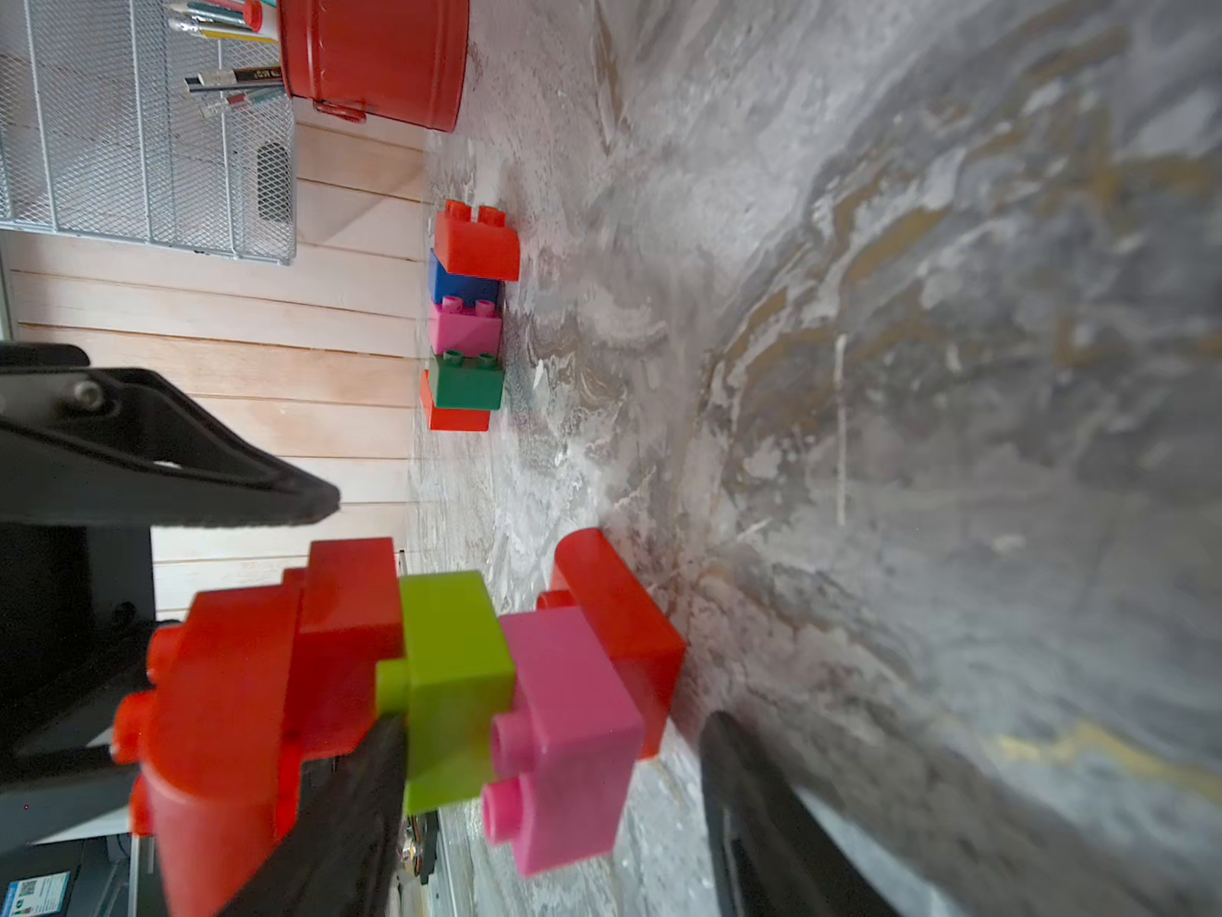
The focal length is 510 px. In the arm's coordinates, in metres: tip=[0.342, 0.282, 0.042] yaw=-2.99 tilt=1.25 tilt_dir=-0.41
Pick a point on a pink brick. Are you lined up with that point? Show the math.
Pink brick: at (567, 730)
Where the gripper would land if lowered straight down: (562, 744)
Error right in the image ≈ 0.008 m
Error up in the image ≈ 0.006 m
Image right, in the arm's axes = (cos(yaw), sin(yaw)) = (cos(-2.99), sin(-2.99)) = (-0.989, -0.151)
Image up, in the arm's axes = (-sin(yaw), cos(yaw)) = (0.151, -0.989)
Move = error right × image right + error up × image up = 0.008 × (-0.989, -0.151) + 0.006 × (0.151, -0.989) = (-0.007, -0.007) m
Target = tip + move = (0.342, 0.282) + (-0.007, -0.007) = (0.335, 0.275) m
Distance to move = √((-0.007)² + (-0.007)²) = 0.010 m
Lined up (within 0.02 m)? 0.010 < 0.02, so yes
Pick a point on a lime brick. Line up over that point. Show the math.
Lime brick: at (457, 675)
Where the gripper would land if lowered straight down: (562, 744)
Error right in the image ≈ -0.003 m
Error up in the image ≈ 0.014 m
Image right, in the arm's axes = (cos(yaw), sin(yaw)) = (cos(-2.99), sin(-2.99)) = (-0.989, -0.151)
Image up, in the arm's axes = (-sin(yaw), cos(yaw)) = (0.151, -0.989)
Move = error right × image right + error up × image up = -0.003 × (-0.989, -0.151) + 0.014 × (0.151, -0.989) = (0.005, -0.013) m
Target = tip + move = (0.342, 0.282) + (0.005, -0.013) = (0.347, 0.269) m
Distance to move = √(0.005² + (-0.013)²) = 0.014 m
Already lined up (within 0.02 m)? 0.014 < 0.02, so yes
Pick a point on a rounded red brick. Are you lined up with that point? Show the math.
Rounded red brick: at (212, 714)
Where the gripper would land if lowered straight down: (562, 744)
Error right in the image ≈ -0.010 m
Error up in the image ≈ 0.010 m
Image right, in the arm's axes = (cos(yaw), sin(yaw)) = (cos(-2.99), sin(-2.99)) = (-0.989, -0.151)
Image up, in the arm's axes = (-sin(yaw), cos(yaw)) = (0.151, -0.989)
Move = error right × image right + error up × image up = -0.010 × (-0.989, -0.151) + 0.010 × (0.151, -0.989) = (0.011, -0.008) m
Target = tip + move = (0.342, 0.282) + (0.011, -0.008) = (0.353, 0.274) m
Distance to move = √(0.011² + (-0.008)²) = 0.014 m
Lined up (within 0.02 m)? 0.014 < 0.02, so yes
